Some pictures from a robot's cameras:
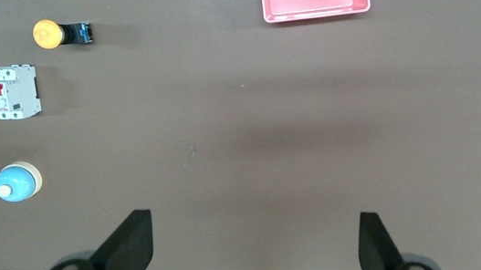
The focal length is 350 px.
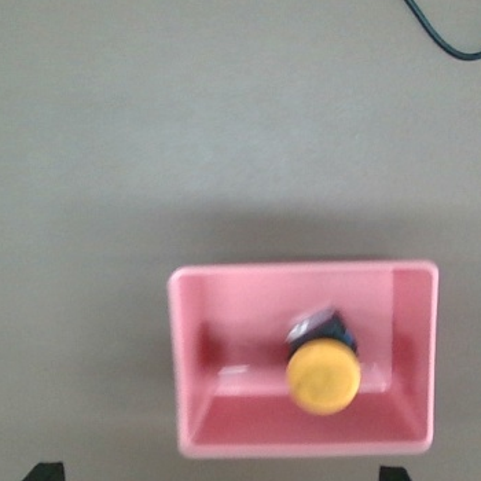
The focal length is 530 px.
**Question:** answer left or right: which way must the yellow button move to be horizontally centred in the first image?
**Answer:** right

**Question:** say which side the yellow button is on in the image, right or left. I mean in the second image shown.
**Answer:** right

